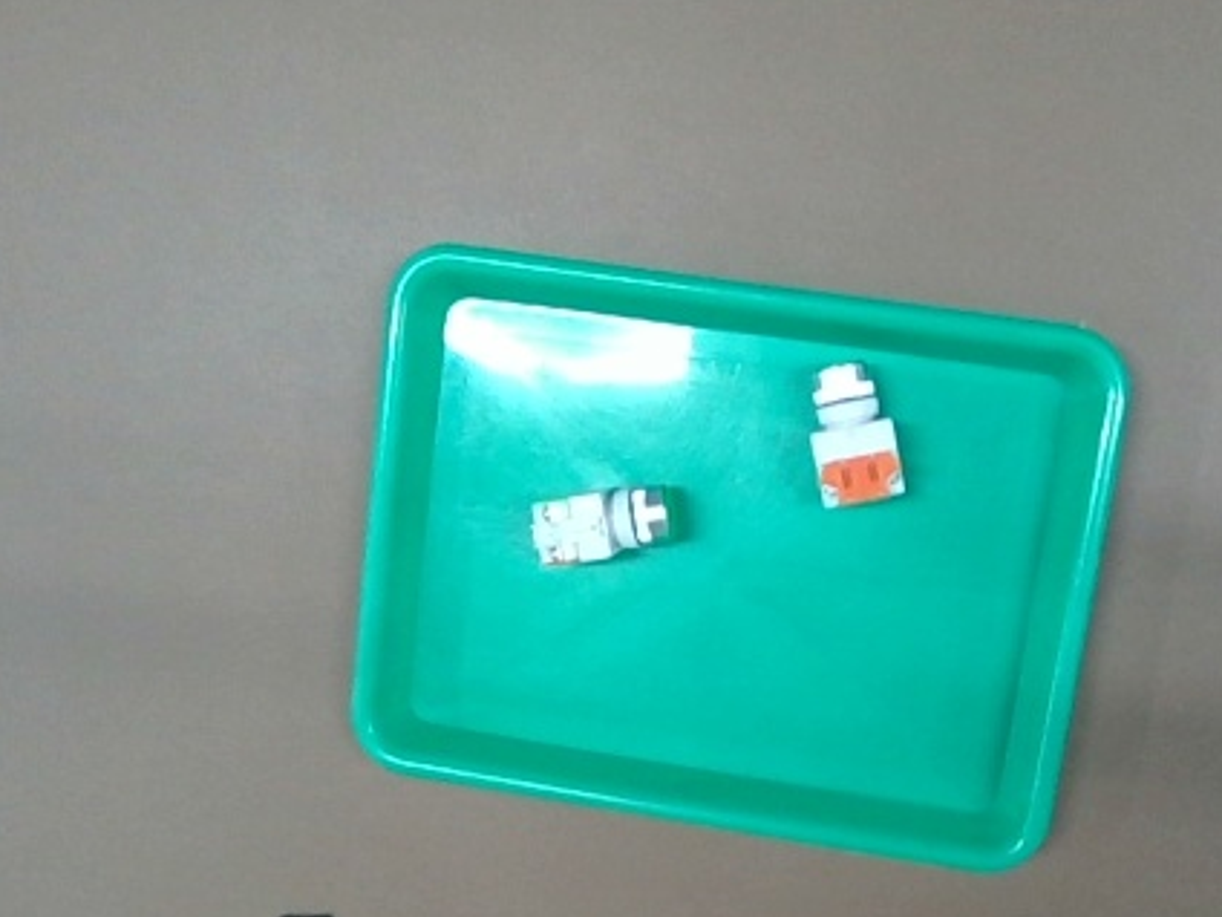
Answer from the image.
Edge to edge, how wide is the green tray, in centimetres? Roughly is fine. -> approximately 34 cm
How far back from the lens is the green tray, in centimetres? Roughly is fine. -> approximately 54 cm
